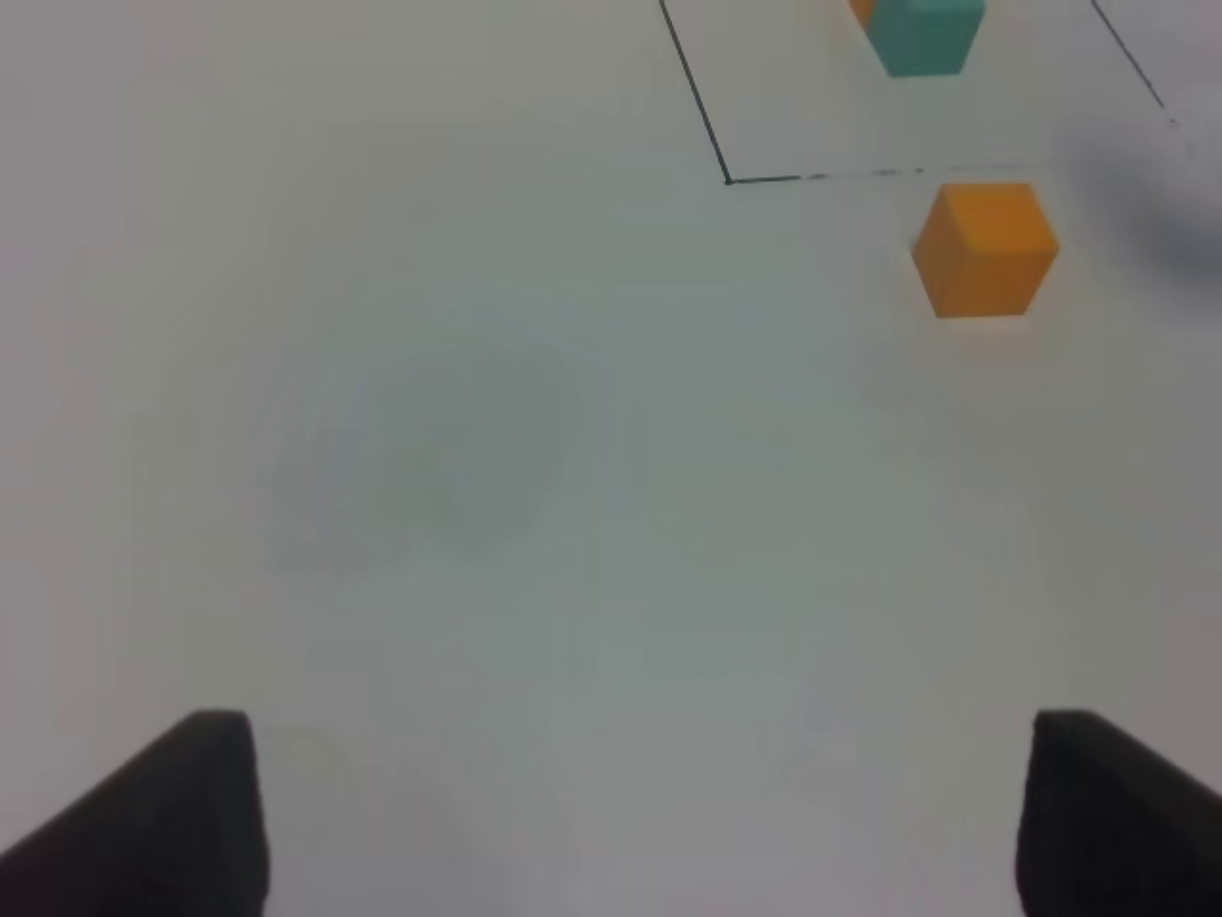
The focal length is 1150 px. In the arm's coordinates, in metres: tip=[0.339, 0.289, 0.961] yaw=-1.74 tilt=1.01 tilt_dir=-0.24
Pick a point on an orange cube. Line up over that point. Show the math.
Orange cube: at (986, 249)
Spot straight below the gripper: below the image
Gap right in the image ≈ 0.169 m
Gap up in the image ≈ 0.289 m
Image right, in the arm's axes = (cos(yaw), sin(yaw)) = (cos(-1.74), sin(-1.74)) = (-0.168, -0.986)
Image up, in the arm's axes = (-sin(yaw), cos(yaw)) = (0.986, -0.168)
Move = gap right · image right + gap up · image up = 0.169 · (-0.168, -0.986) + 0.289 · (0.986, -0.168) = (0.257, -0.215) m
New position = tip + move = (0.339, 0.289) + (0.257, -0.215) = (0.596, 0.074) m
Length of the move = √(0.257² + (-0.215)²) = 0.335 m
Lined up before the move (within 0.02 m)? 0.335 ≥ 0.02, so no
